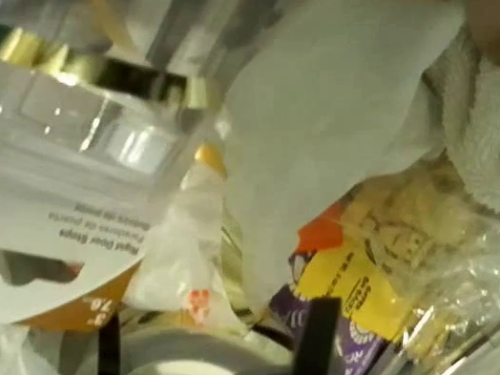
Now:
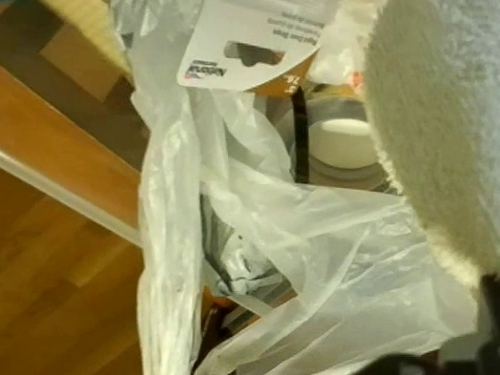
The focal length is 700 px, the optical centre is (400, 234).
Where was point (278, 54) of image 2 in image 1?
[72, 267]
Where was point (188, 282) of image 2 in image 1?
out of view
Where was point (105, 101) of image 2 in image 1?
out of view
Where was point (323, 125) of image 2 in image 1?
[153, 371]
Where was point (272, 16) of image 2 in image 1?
[58, 210]
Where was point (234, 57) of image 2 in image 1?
out of view
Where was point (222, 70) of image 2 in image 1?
out of view
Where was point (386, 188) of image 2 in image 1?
out of view
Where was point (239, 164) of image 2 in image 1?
out of view
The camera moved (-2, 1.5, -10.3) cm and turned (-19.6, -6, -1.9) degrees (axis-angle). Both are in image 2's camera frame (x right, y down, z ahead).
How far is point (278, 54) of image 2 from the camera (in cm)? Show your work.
In image 1: (72, 267)
Lens distortion: small
Corrected for the turn = (72, 267) rotated by (19.6, 6, 1.9) degrees = (149, 15)
Parallax in x = 149 - 278 = -129 px
Pixels from centre = 149 - 400 = -251 px
Depth = (focal length * move right - pixels from centre * move ahead) / parallax = (700 * (-2) - (-251) * (-10.3)) / (-129) = (-1400 - 2585.3) / (-129) = -3985.3 / (-129) = 30.9 cm
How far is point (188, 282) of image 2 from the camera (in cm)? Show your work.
In image 1: out of view, so can't triangulate
Depth ≈ 31.1 cm
